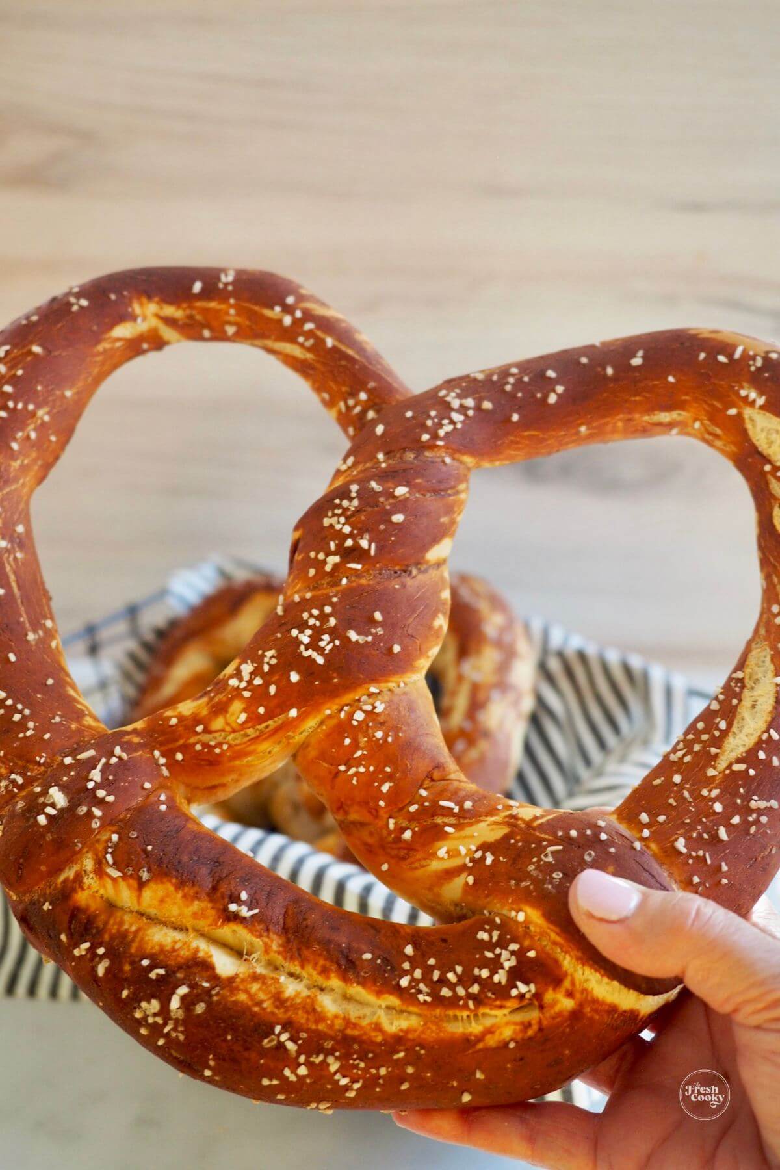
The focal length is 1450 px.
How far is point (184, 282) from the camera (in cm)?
42.0
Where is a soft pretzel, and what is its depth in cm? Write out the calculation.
Location: (455, 678)
Edge pixels: (143, 689), (532, 696)
Span in pixels = √((532 - 143)² + (696 - 689)²) = 389 px
Real span ≈ 16.0 cm
Depth = focal length · real span / span in pixels = 1450 · 16.0 / 389 = 59.6 cm
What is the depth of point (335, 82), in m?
0.58
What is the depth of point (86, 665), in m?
0.64
